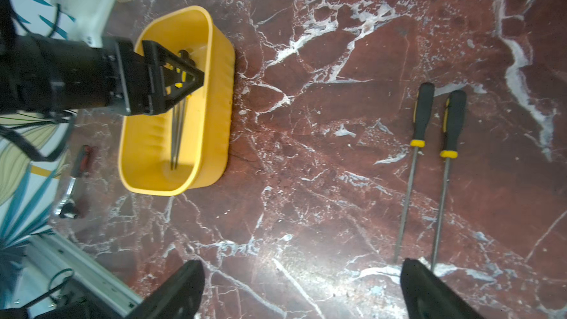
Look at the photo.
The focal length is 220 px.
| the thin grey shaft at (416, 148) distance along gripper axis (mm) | 137 |
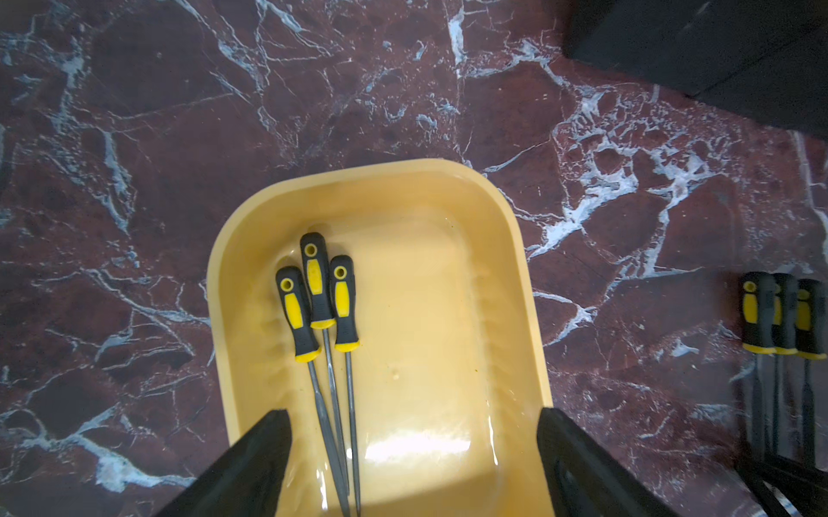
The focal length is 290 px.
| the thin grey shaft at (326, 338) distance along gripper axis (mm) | 94 |
